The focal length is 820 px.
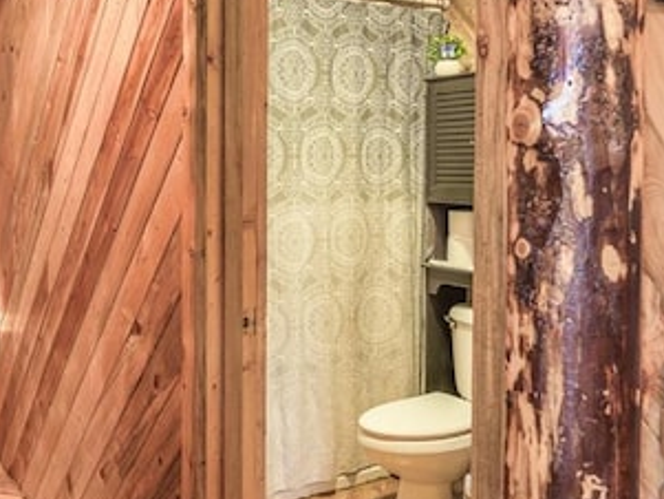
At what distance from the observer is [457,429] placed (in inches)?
120

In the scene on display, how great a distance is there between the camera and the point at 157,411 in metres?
2.23

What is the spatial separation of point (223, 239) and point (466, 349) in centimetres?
177

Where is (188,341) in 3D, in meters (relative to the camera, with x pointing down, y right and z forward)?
(0.21, -0.34, 1.96)

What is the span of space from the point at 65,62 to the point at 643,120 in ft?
7.37

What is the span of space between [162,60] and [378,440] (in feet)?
5.28

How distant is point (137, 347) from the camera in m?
2.32

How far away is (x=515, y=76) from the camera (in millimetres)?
1077

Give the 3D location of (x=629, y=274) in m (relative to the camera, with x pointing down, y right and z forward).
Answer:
(0.03, 0.38, 1.06)

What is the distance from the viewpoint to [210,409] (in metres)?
1.95

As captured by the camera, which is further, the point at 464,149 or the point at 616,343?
the point at 464,149

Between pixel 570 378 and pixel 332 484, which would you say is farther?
pixel 332 484

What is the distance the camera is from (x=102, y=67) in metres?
2.48

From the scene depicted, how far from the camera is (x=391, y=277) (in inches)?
143

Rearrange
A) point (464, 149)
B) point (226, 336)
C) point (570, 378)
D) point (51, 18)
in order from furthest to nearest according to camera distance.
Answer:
point (464, 149), point (51, 18), point (226, 336), point (570, 378)

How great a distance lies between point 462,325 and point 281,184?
94 centimetres

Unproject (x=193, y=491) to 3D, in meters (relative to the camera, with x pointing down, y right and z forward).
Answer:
(0.57, -0.33, 1.99)

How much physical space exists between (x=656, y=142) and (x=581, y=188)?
6.6 inches

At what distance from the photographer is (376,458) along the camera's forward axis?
3.04 metres

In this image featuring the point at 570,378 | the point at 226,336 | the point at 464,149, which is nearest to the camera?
the point at 570,378

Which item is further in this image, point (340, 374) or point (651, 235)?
point (340, 374)

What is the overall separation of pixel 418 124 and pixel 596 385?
2.70 m

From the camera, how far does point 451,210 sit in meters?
3.68
